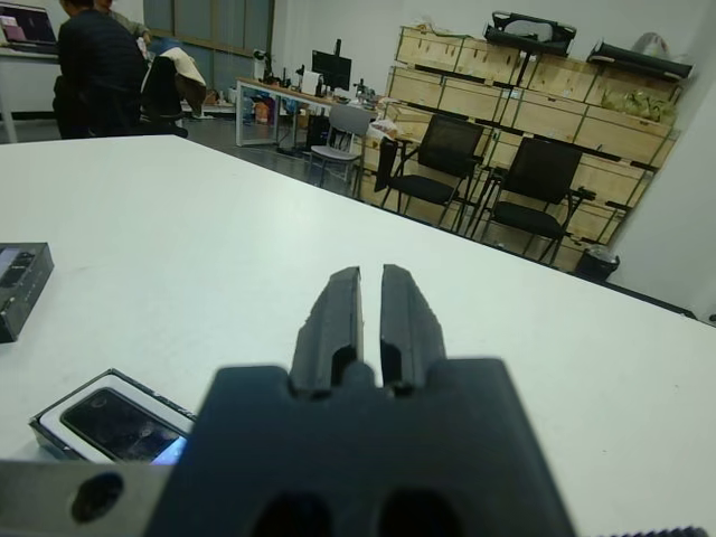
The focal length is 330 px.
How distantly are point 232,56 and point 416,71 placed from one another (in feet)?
8.841

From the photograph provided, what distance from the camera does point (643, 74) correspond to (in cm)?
216.2

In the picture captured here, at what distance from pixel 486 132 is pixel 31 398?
2.955 meters

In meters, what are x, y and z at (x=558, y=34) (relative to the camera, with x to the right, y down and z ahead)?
(1.335, -1.784, 2.298)

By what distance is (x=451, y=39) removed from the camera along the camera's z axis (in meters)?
2.549

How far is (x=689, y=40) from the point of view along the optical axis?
7.097ft

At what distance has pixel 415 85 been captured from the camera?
2752mm

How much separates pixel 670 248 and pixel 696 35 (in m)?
1.501

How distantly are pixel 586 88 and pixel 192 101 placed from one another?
2640 mm

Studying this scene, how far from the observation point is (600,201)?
96.45 inches

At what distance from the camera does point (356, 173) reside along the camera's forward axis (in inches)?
111.64

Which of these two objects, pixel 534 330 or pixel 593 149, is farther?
pixel 593 149

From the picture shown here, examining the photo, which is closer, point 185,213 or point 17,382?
point 17,382

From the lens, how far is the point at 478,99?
256.5 cm

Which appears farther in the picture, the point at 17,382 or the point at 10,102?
the point at 10,102

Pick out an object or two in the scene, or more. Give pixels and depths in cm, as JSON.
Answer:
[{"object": "box", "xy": [52, 416], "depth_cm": 17.3}, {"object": "person", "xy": [99, 67], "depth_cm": 153.1}]

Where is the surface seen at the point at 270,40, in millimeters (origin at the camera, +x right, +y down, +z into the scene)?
(-1274, -3168, 4241)

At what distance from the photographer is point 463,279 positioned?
0.471 metres
